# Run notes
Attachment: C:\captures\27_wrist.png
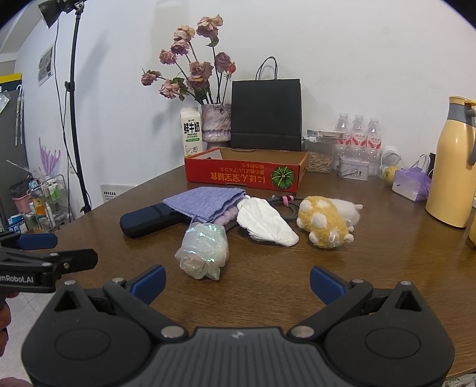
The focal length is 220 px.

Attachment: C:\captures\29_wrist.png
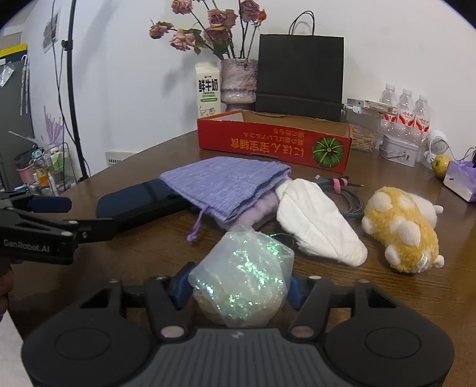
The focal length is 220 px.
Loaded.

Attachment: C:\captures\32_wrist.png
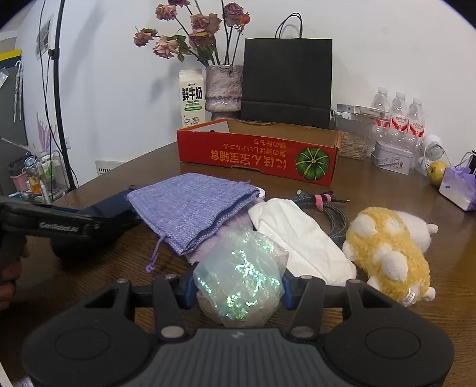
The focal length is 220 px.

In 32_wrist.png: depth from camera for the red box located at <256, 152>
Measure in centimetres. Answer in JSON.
{"answer_cm": 38.0}
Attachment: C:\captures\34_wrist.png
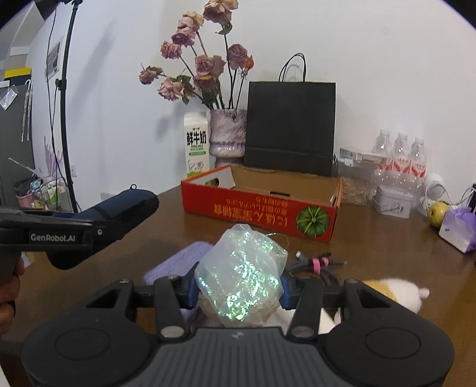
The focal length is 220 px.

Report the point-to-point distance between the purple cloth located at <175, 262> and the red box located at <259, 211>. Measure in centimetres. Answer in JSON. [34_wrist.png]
{"answer_cm": 19.6}
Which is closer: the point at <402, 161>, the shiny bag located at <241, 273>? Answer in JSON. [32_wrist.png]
{"answer": "shiny bag located at <241, 273>"}
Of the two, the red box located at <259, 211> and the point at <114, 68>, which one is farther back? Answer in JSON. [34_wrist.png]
{"answer": "point at <114, 68>"}
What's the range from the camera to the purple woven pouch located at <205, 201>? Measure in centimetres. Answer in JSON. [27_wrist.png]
{"answer_cm": 36.1}
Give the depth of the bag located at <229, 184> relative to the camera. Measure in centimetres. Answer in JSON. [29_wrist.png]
{"answer_cm": 21.2}
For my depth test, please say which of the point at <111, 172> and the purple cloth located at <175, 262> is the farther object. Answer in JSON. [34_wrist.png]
{"answer": "point at <111, 172>"}
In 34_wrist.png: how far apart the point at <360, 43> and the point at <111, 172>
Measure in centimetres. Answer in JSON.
{"answer_cm": 127.3}
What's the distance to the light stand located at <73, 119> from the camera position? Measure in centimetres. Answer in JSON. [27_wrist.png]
{"answer_cm": 66.8}
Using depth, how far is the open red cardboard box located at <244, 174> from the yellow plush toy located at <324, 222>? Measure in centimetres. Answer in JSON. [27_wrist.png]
{"answer_cm": 31.0}
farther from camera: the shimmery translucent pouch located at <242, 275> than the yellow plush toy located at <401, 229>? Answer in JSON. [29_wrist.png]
{"answer": false}
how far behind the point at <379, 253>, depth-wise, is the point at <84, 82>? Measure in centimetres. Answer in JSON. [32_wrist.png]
{"answer_cm": 70.9}
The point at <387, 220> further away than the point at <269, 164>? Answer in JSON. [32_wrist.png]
{"answer": false}
